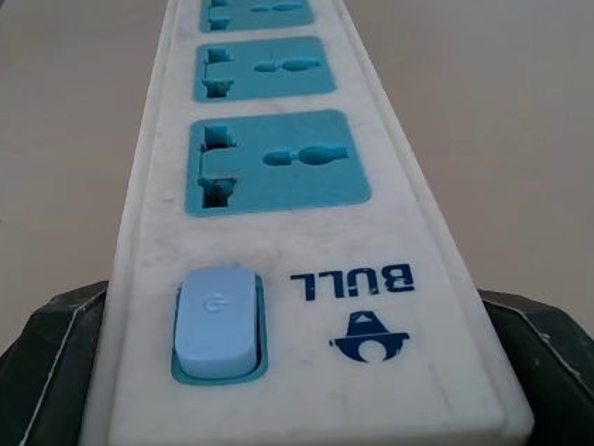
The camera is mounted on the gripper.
the depth at the point at (144, 141)?
A. 20.4 cm B. 11.4 cm
B.
Is the separation between the point at (225, 119) and the camera under 30 cm?
A. No B. Yes
B.
Find the distance between the point at (186, 431) and the camera.
A. 3.5 cm B. 6.4 cm
B.
For this image, determine the depth of the point at (246, 24).
A. 9.0 cm B. 16.2 cm C. 29.0 cm
B.
